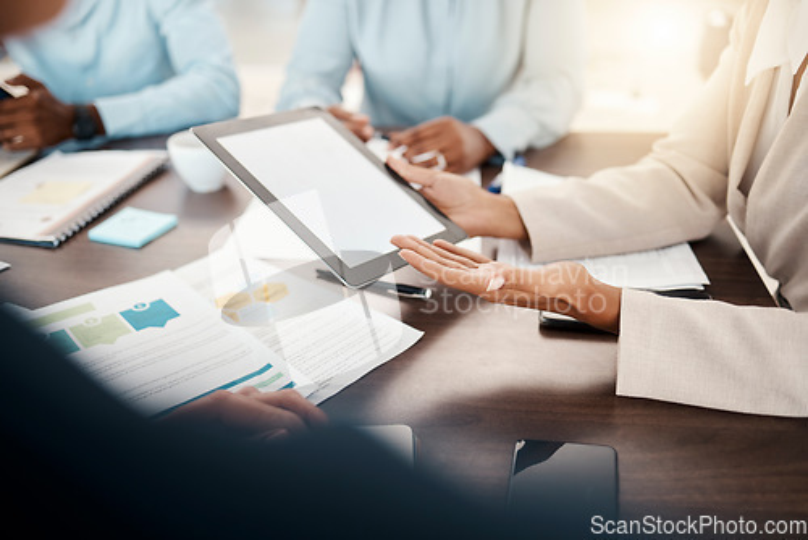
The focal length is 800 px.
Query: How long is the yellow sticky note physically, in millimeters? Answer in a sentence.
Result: That's around 89 mm.
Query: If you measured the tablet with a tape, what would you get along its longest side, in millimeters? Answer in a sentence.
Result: I'd guess 240 mm.
